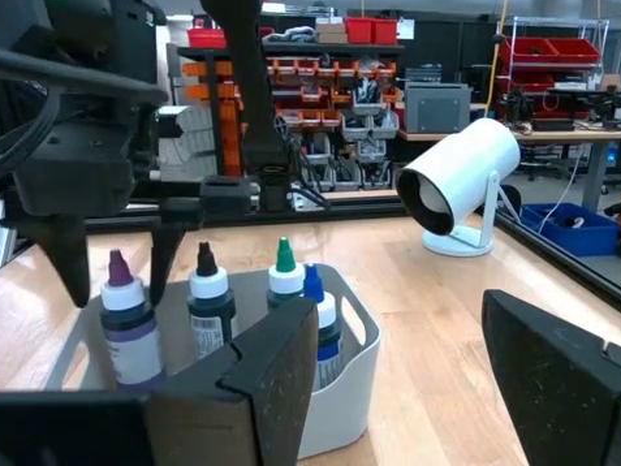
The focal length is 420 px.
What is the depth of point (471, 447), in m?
0.289
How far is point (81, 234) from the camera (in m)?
0.286
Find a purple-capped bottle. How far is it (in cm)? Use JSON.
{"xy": [129, 322], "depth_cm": 29.5}
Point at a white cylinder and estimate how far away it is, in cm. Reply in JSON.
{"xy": [479, 151], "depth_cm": 55.8}
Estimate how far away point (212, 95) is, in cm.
238.4
